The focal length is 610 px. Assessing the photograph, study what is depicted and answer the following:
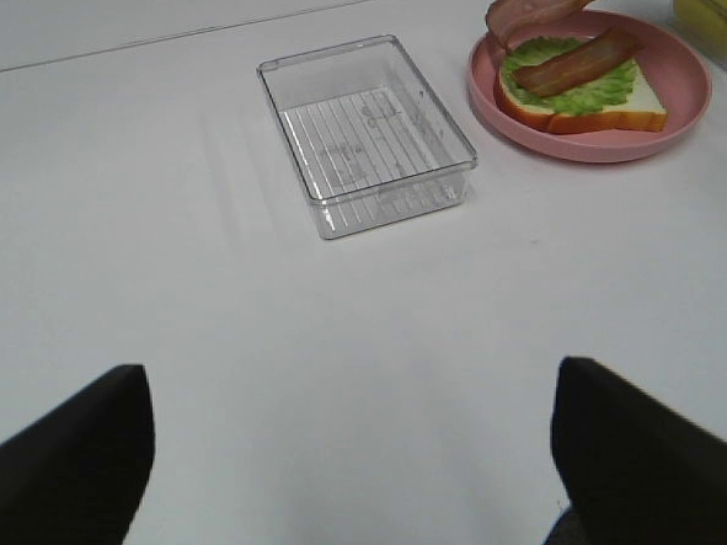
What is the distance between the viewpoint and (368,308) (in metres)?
0.431

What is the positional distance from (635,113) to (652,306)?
18.8cm

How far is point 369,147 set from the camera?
539mm

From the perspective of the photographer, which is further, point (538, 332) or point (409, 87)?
point (409, 87)

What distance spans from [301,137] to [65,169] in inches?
8.23

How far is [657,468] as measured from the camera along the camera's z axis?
88 mm

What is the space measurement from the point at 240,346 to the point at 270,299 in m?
0.042

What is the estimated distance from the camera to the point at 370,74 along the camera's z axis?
0.579m

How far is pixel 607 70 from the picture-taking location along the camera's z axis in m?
0.546

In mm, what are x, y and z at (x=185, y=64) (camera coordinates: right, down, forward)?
(-187, -218, 625)

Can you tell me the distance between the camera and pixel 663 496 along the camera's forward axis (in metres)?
0.087

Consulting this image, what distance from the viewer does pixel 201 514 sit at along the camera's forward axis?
0.347 m

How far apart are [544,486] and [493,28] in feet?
1.309

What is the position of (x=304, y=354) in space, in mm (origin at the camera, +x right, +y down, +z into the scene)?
(-40, 55, 409)

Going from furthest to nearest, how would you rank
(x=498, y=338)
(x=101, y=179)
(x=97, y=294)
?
(x=101, y=179) → (x=97, y=294) → (x=498, y=338)

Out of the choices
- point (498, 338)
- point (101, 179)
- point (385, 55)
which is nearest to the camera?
point (498, 338)

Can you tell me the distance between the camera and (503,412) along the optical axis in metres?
0.381

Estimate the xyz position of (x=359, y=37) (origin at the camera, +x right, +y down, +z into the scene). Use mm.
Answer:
(-4, -255, 650)

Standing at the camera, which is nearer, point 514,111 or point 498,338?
point 498,338

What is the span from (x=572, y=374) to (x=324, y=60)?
49.5 centimetres

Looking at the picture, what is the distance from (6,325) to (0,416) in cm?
7.2

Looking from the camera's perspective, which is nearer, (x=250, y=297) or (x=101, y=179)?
(x=250, y=297)

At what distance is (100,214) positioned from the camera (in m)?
0.494
